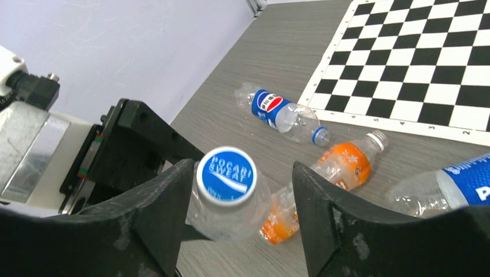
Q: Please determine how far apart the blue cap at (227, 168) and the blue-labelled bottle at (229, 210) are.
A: about 19 millimeters
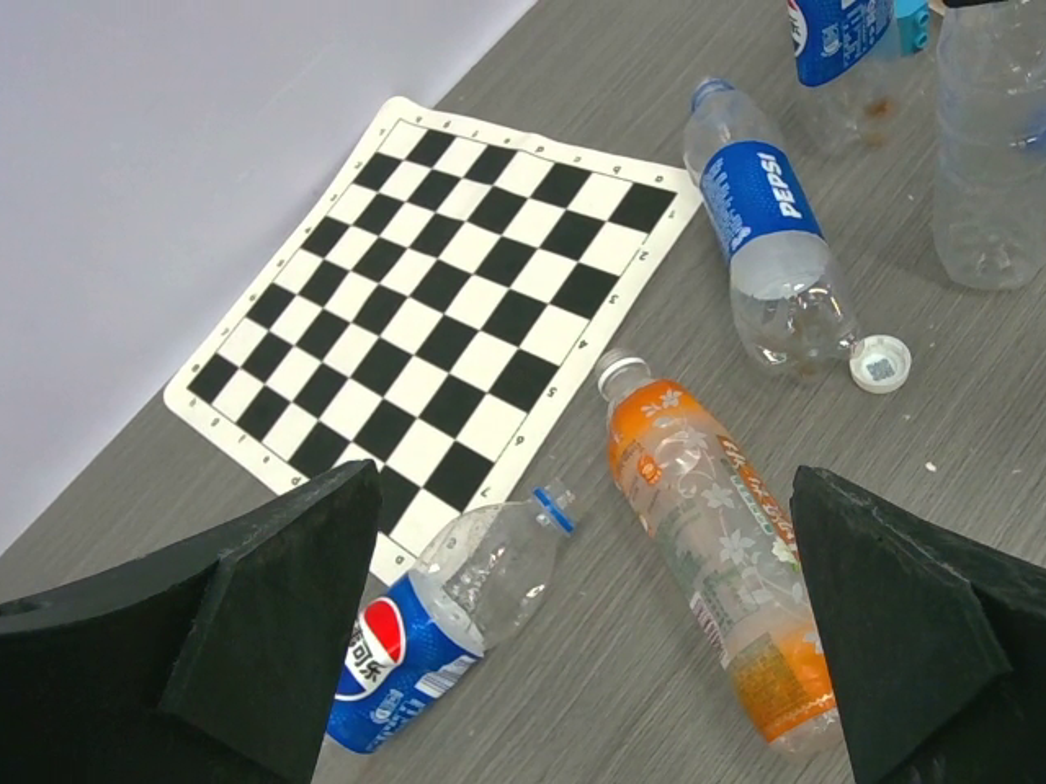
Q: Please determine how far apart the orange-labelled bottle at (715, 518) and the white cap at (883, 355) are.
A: about 145 millimeters
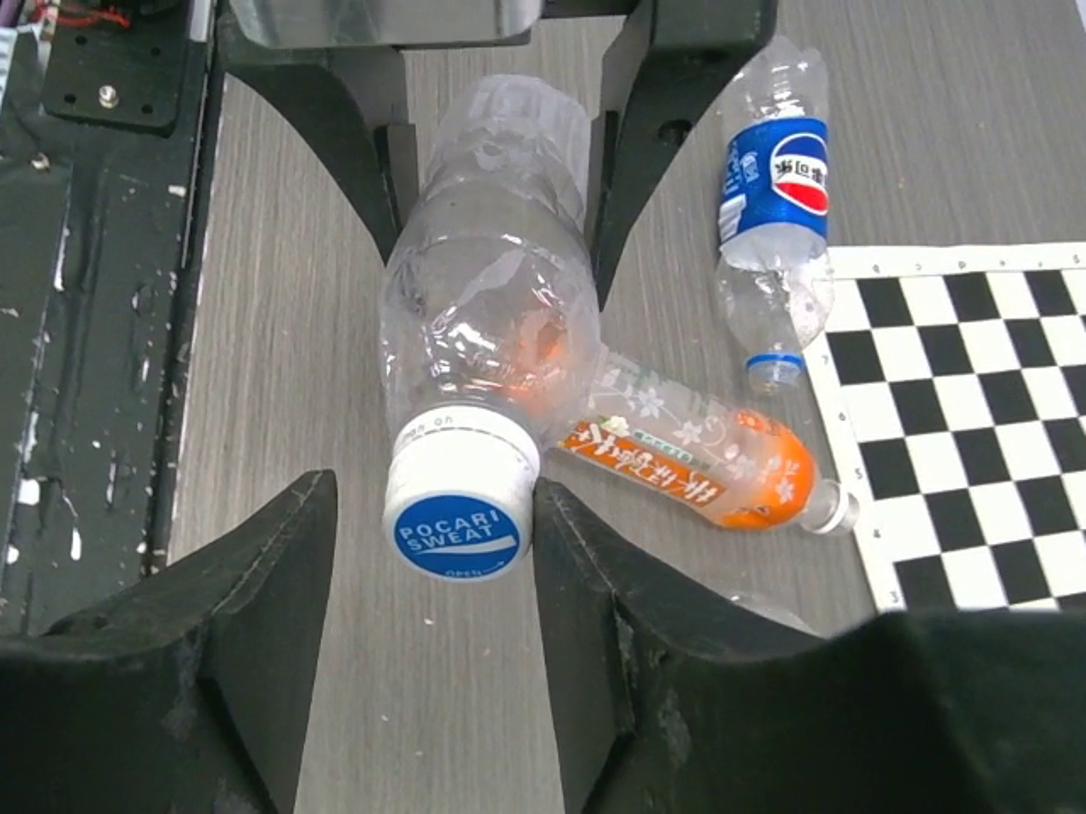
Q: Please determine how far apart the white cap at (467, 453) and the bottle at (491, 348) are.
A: about 35 millimeters
